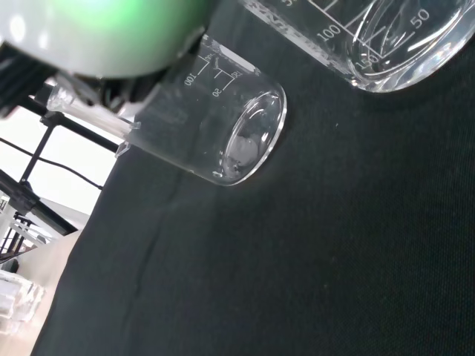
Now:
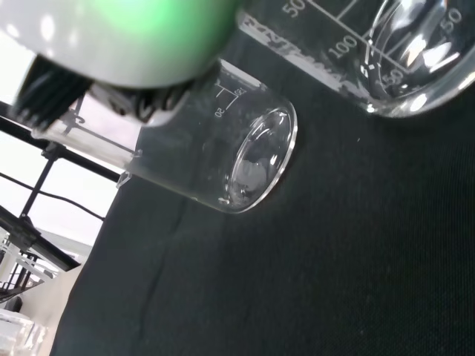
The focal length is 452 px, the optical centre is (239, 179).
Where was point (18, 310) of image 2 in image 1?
[15, 271]
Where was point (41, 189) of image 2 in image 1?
[41, 156]
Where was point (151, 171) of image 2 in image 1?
[152, 144]
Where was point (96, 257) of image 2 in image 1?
[95, 223]
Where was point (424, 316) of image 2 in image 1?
[375, 273]
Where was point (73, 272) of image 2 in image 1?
[71, 236]
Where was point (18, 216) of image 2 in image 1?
[18, 180]
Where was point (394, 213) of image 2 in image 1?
[360, 189]
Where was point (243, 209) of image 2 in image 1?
[235, 182]
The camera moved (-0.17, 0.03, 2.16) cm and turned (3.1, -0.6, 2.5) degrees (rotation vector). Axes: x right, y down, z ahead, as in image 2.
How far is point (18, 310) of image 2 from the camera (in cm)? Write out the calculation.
In image 1: (15, 271)
Lens distortion: small
Without the rotation = (15, 271) rotated by (-3.1, 0.6, -2.5) degrees = (23, 306)
Shift in x = 23 - 18 = 5 px, too small to triangulate
Estimated depth ≈ 86.0 cm
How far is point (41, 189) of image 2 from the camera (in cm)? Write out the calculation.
In image 1: (41, 156)
Lens distortion: small
Without the rotation = (41, 156) rotated by (-3.1, 0.6, -2.5) degrees = (46, 189)
Shift in x = 46 - 41 = 5 px, too small to triangulate
Estimated depth ≈ 66.6 cm
